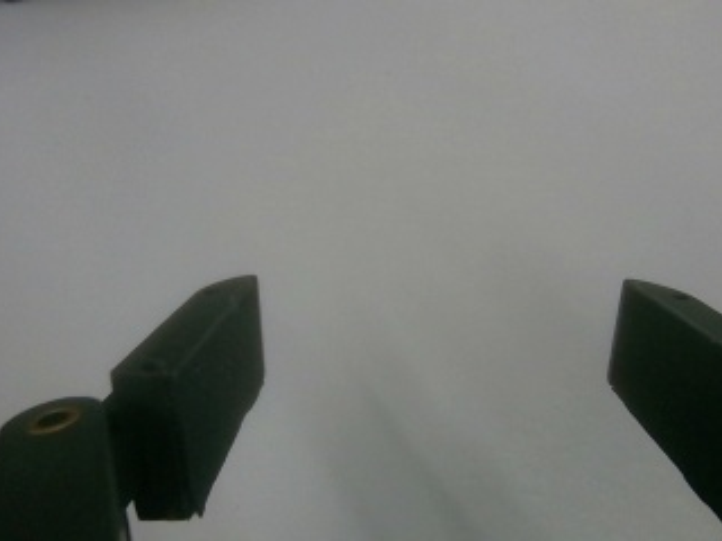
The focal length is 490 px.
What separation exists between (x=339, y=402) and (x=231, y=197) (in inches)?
4.28

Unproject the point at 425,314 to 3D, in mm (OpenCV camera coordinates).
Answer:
(26, 18, 196)

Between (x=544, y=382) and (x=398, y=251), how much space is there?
0.080m

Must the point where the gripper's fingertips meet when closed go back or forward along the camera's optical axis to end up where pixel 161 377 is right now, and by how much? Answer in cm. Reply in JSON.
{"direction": "back", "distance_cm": 4.5}

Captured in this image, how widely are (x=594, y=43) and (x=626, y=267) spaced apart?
0.177 metres

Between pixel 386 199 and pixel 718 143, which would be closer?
pixel 386 199

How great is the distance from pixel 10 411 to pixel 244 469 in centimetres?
8.4

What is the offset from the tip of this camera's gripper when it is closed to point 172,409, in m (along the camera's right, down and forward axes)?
(-0.041, 0.012, -0.044)

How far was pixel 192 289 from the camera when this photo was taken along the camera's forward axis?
0.655 feet

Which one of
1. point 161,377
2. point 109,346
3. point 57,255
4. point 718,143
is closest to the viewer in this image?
point 161,377

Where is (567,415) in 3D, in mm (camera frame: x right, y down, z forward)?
(75, 53, 173)

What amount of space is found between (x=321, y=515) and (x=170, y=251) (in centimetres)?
12.2

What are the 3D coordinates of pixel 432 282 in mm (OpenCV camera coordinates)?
(30, 5, 204)

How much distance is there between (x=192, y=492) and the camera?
0.072m

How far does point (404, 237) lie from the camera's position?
217 mm

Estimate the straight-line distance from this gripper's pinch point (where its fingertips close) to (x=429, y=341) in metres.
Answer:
0.081

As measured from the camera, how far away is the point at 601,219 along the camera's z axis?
22.5 centimetres

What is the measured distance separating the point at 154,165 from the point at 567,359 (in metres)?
0.203

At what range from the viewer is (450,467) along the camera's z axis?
16.3 cm

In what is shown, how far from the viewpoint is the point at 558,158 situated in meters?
0.247

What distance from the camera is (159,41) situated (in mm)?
293

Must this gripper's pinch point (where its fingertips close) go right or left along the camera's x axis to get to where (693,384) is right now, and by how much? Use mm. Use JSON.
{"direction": "right", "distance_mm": 37}

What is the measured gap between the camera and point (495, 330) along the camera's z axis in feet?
0.631

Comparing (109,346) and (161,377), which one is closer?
(161,377)

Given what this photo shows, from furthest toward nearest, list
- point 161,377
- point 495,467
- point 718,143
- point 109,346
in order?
1. point 718,143
2. point 109,346
3. point 495,467
4. point 161,377

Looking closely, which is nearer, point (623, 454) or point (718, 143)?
point (623, 454)

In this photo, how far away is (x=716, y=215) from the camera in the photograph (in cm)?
22.8
